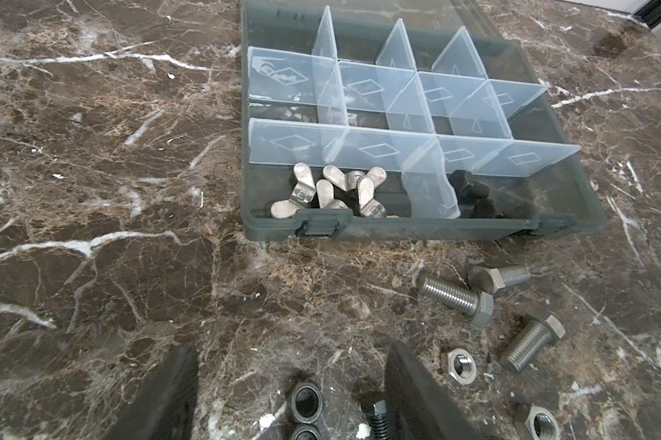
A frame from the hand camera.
Operator: In the gripper frame, where vertically is the black screw @ column 374, row 410 compared with the gripper's line of pointing, in cm?
Robot: 11.8 cm down
Operator: Quick one: gripper-relative move to the silver nut @ column 534, row 419, all three components, in cm?
Robot: 17.3 cm right, 15.6 cm down, 6.9 cm forward
Operator: How big is the sideways gap from the hand to the black screw @ column 374, row 410, and which way, in cm?
Robot: 5.2 cm right
